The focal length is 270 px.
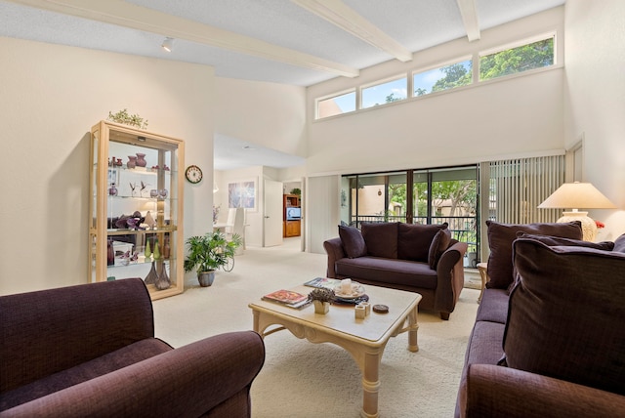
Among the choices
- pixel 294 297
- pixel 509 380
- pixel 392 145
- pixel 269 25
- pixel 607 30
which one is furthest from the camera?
pixel 392 145

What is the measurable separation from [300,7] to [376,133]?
2.88 meters

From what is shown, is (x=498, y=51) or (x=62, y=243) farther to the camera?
(x=498, y=51)

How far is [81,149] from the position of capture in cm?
292

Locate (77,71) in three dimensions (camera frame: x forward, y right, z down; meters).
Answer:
(2.87, -2.48, -1.45)

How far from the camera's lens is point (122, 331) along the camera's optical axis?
130 cm

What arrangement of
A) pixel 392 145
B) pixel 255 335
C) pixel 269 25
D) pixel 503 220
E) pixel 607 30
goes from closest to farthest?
pixel 255 335
pixel 607 30
pixel 269 25
pixel 503 220
pixel 392 145

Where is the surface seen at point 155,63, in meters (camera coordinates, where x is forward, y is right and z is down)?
(3.43, -1.98, -1.83)

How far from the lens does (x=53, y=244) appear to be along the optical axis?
2.74 metres

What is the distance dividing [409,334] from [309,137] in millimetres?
5249

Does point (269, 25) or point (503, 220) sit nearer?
point (269, 25)

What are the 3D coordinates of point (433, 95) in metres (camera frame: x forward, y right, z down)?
(4.87, 2.16, -2.04)

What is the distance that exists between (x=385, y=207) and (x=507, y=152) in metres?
2.22

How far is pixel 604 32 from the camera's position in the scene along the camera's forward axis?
2477mm

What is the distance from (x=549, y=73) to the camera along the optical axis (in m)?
3.96

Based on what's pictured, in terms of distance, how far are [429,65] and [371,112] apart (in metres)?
1.27

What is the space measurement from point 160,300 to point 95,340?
208cm

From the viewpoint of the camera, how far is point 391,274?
9.46ft

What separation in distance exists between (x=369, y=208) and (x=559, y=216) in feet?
9.90

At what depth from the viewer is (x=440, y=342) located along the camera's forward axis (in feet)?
7.05

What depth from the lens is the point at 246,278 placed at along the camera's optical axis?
404cm

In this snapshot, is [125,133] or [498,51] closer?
[125,133]

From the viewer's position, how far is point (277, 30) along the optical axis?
350 cm
